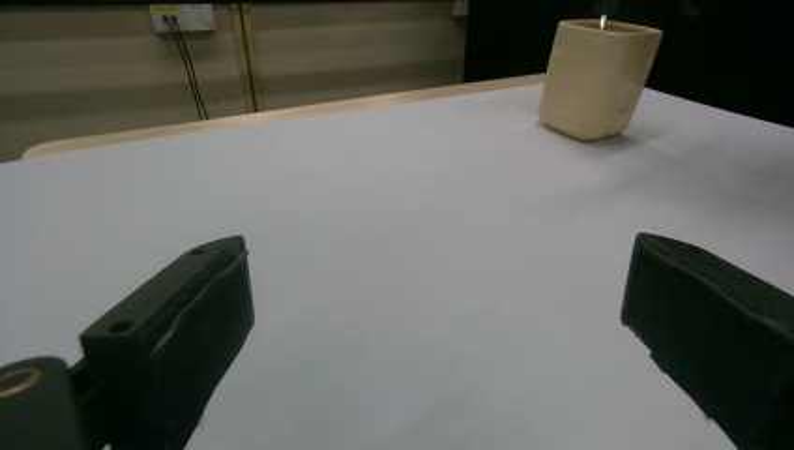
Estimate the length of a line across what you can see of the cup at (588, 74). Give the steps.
Physical size: about 10.1 cm
Endpoints: (549, 60), (641, 93)
Apparent size = sqrt((641 - 549)^2 + (93 - 60)^2) = 98 px
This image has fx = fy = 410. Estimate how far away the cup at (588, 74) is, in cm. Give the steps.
Depth = focal length * physical size / apparent size = 410 * 10.1 / 98 = 42.3 cm
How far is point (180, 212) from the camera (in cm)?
29.6
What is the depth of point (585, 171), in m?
0.381
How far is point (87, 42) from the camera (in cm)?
115.2
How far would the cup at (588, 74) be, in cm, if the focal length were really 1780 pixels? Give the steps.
Depth = focal length * physical size / apparent size = 1780 * 10.1 / 98 = 183.4 cm
